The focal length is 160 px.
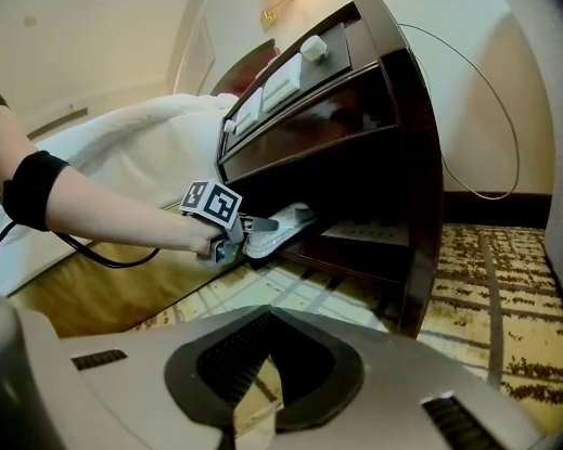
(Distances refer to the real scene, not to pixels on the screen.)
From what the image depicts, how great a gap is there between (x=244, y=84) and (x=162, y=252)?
3.662ft

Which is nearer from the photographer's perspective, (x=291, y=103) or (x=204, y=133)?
(x=291, y=103)

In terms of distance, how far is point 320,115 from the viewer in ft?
0.59

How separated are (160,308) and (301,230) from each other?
0.49 meters

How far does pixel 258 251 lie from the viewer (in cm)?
36.6

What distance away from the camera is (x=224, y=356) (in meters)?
0.07

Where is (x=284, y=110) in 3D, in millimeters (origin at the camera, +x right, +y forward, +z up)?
(8, 228, 183)

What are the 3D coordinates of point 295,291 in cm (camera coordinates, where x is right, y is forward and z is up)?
(3.7, 39.8, -16.7)

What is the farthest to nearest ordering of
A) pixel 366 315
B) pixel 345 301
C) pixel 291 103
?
pixel 345 301 → pixel 366 315 → pixel 291 103

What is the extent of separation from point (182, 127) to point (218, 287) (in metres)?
0.53

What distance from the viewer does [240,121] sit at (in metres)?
0.32

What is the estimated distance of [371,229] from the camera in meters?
0.34

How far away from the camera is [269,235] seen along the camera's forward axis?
371mm

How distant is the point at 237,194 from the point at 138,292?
0.42 metres

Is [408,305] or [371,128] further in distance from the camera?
[408,305]

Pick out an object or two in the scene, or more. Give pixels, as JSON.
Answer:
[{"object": "thin cable", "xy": [501, 104]}]

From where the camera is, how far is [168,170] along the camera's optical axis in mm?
402

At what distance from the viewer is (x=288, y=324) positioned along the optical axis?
0.08m
